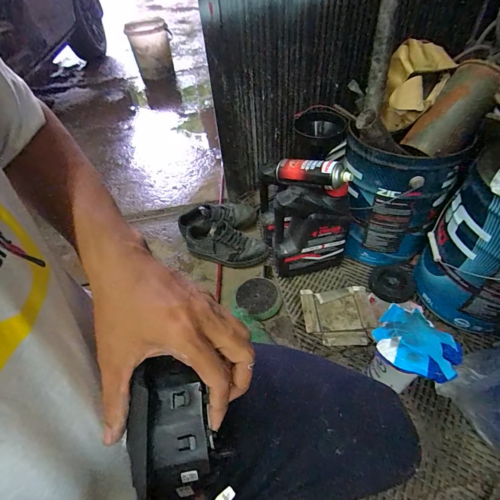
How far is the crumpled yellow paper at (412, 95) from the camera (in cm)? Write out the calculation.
Endpoints: (440, 46), (387, 130)
Real size: about 23.6 cm
Size in pixels = sqrt((440 - 387)^2 + (130 - 46)^2) = 99 px
Focal length: about 310 px
Depth = focal length * real size / size in pixels = 310 * 23.6 / 99 = 73.9 cm
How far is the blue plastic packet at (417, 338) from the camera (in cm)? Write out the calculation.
Endpoints: (380, 317), (455, 376)
Real size: about 17.3 cm
Size in pixels = sqrt((455 - 380)^2 + (376 - 317)^2) = 95 px
Depth = focal length * real size / size in pixels = 310 * 17.3 / 95 = 56.5 cm
